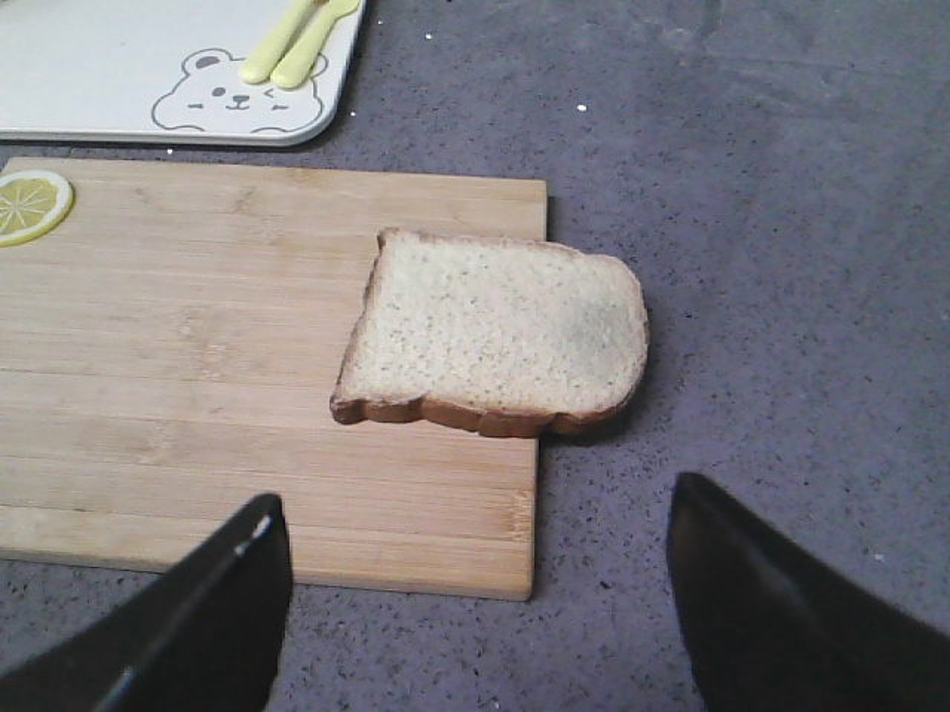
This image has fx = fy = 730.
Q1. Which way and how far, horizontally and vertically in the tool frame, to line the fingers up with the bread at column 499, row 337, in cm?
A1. The alignment correction needed for the bread at column 499, row 337 in the end effector's frame is 0.9 centimeters right and 4.7 centimeters down.

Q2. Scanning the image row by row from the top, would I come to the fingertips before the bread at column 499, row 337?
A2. No.

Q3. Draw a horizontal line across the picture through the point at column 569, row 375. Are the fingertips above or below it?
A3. In the picture, the fingertips are below the point at column 569, row 375.

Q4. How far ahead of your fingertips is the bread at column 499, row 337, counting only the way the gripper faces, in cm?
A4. Ignoring sideways offset, the bread at column 499, row 337 is ahead of the fingertips along the tool axis by 21.9 centimeters.

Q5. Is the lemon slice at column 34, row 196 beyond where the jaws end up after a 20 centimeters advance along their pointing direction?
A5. yes

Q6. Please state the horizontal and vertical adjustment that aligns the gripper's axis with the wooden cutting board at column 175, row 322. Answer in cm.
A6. The sideways and vertical offset from the gripper's axis to the wooden cutting board at column 175, row 322 is 15.3 centimeters left and 5.1 centimeters down.

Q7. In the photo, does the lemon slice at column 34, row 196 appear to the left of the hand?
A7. yes

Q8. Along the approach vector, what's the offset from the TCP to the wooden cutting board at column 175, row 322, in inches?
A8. Only counting the approach direction, the wooden cutting board at column 175, row 322 is forward of the fingertip plane by 9.8 inches.

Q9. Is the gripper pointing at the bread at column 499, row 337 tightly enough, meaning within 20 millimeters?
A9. no

